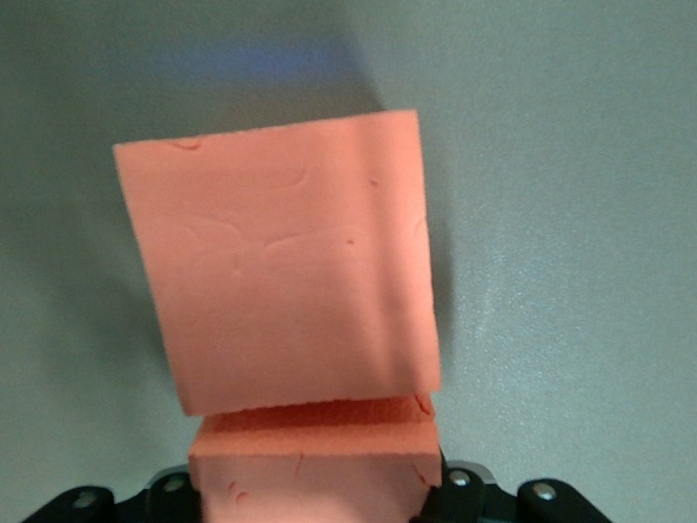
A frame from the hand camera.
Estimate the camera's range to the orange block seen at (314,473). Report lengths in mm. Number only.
102
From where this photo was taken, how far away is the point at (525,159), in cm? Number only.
14.6
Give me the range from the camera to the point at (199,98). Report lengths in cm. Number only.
14.8
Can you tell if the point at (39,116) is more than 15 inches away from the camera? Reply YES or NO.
NO
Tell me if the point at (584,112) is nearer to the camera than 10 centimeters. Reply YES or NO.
NO
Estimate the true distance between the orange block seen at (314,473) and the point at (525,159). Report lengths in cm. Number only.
11.3
